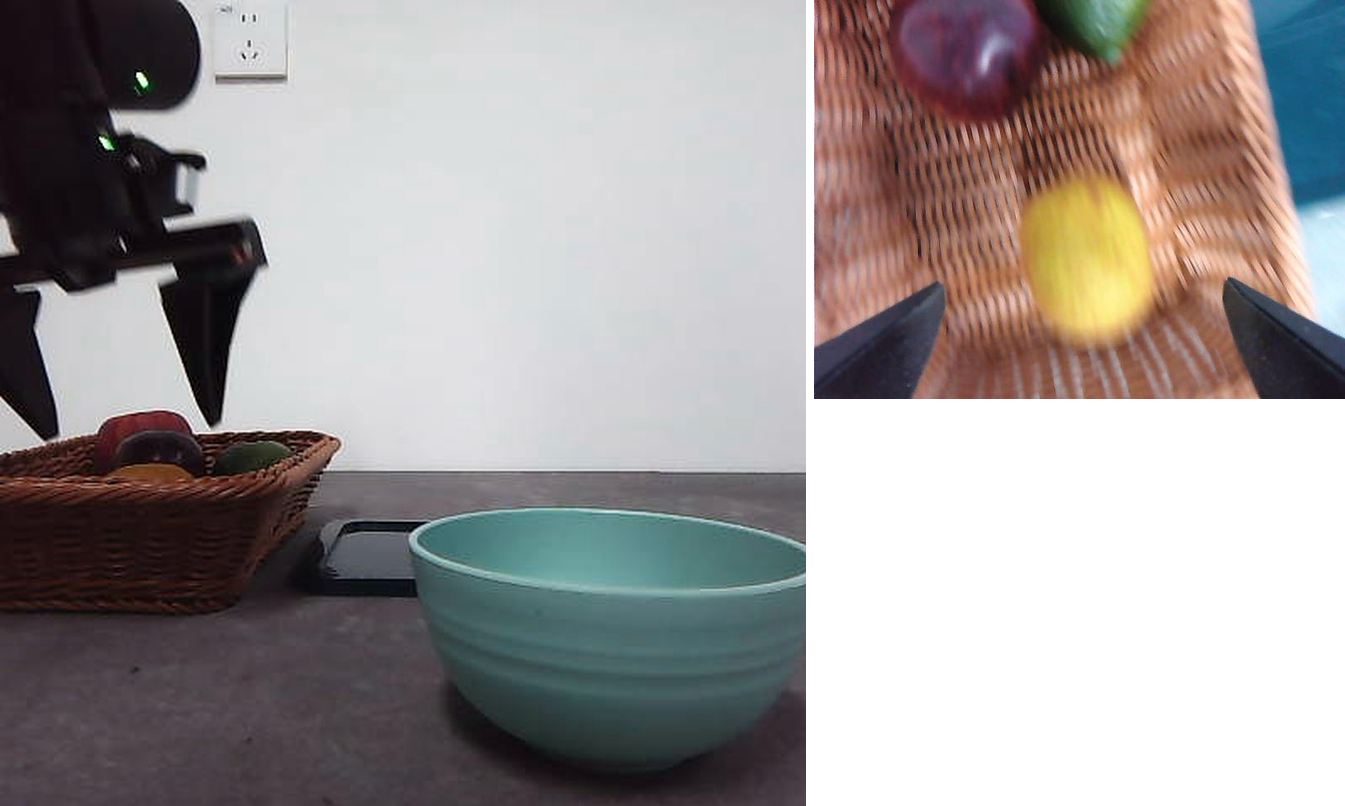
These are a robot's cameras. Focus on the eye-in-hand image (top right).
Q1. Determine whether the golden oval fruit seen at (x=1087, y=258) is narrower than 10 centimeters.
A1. yes

